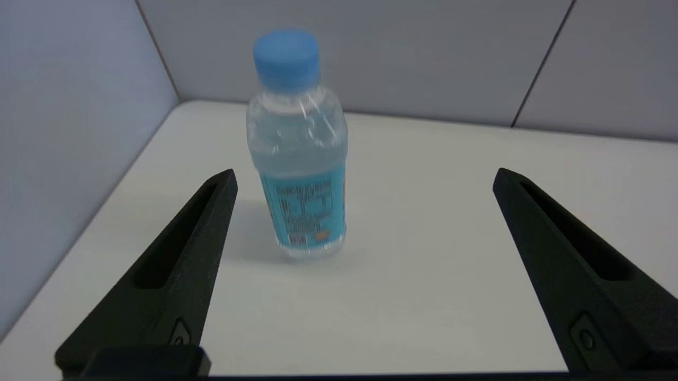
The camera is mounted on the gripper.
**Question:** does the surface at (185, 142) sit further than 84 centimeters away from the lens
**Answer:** Nope.

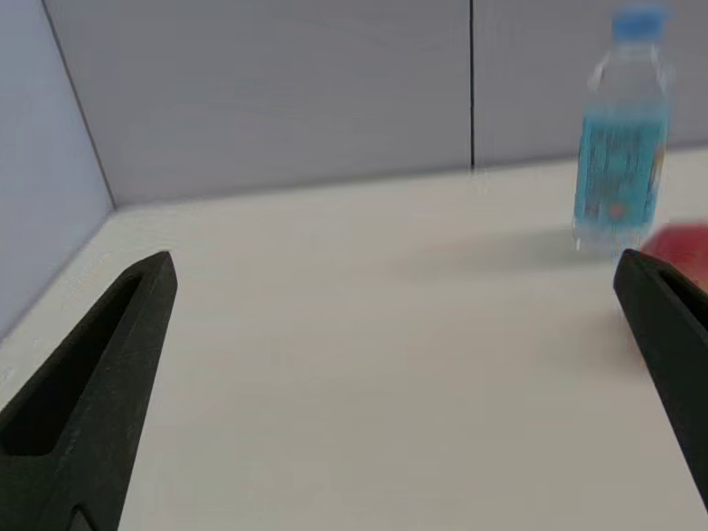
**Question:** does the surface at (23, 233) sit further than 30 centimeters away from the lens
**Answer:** Yep.

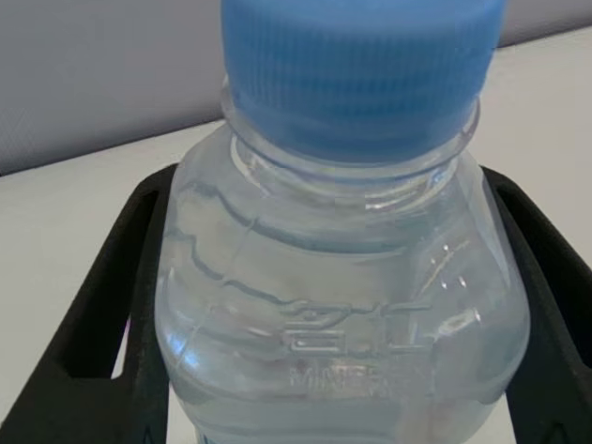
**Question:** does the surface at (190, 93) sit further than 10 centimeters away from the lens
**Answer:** Yep.

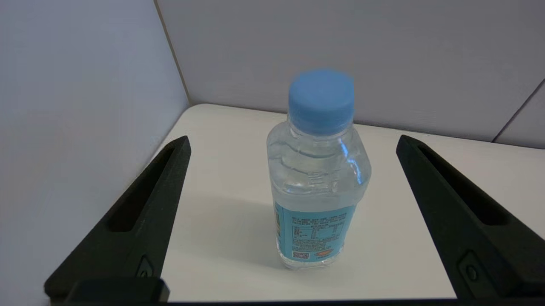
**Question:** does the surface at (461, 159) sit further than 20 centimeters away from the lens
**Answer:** Yep.

